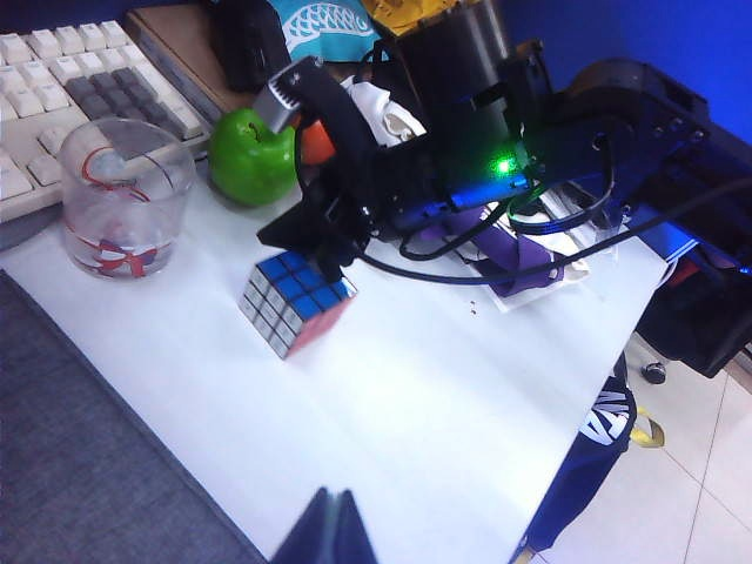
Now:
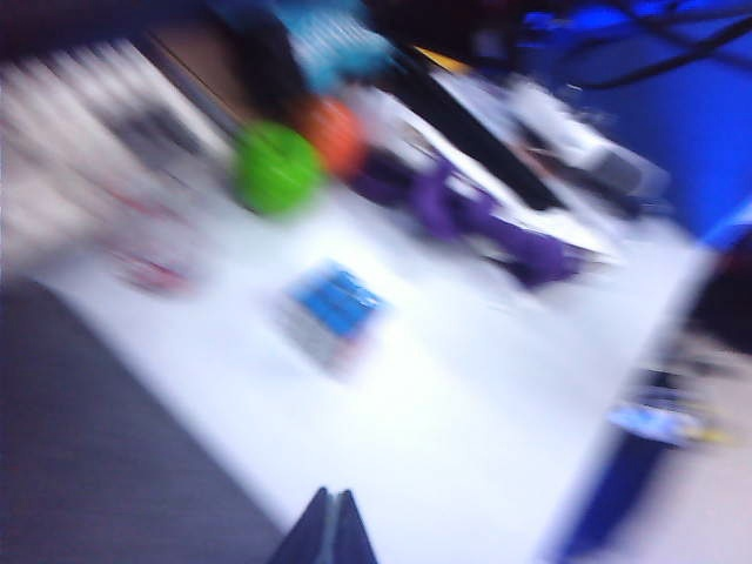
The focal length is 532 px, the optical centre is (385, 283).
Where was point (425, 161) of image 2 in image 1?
hidden
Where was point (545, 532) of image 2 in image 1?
[512, 543]
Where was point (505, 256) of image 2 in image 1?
[482, 257]
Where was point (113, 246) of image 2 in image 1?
[64, 219]
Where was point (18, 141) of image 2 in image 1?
out of view
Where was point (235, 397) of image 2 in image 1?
[192, 391]
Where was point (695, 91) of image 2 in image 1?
hidden
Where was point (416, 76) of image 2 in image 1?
[400, 66]
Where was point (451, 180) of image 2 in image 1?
hidden
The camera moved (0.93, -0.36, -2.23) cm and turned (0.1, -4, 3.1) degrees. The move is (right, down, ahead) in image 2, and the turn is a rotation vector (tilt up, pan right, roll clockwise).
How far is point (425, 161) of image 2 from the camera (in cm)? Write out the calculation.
Match in image 1: hidden, so can't triangulate
Depth: about 53.4 cm
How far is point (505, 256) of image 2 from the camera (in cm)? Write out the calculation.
Match in image 1: (482, 257)
Lens distortion: small
With the camera's turn undone = (482, 257) rotated by (-0.1, 4, -3.1) degrees = (519, 251)
Shift in x = 519 - 505 = 14 px
Pixels from centre = 519 - 385 = 134 px
Depth = (focal length * move right - pixels from centre * move ahead) / shift = (532 * 0.93 - 134 * (-2.23)) / 14 = (494.76 - (-298.82)) / 14 = 793.58 / 14 = 56.7 cm
